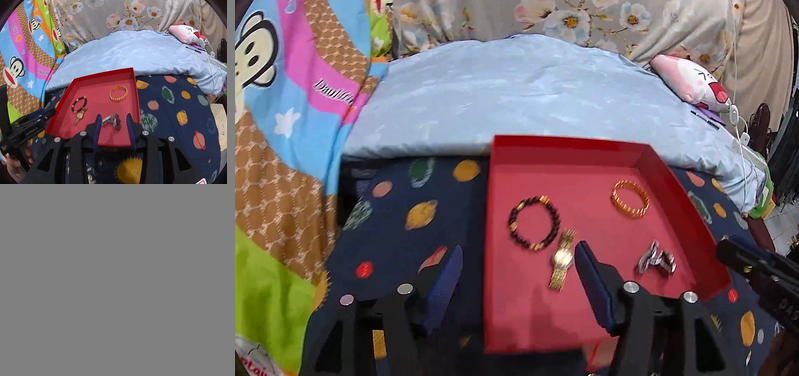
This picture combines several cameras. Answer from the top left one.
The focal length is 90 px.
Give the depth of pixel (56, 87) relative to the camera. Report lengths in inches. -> 15.0
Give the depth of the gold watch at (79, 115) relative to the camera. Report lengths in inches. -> 9.6
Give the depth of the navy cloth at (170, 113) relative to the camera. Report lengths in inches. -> 7.3
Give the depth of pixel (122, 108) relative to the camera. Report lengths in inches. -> 9.3
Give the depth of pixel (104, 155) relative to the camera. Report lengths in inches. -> 6.1
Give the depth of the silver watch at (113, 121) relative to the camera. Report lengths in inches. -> 7.6
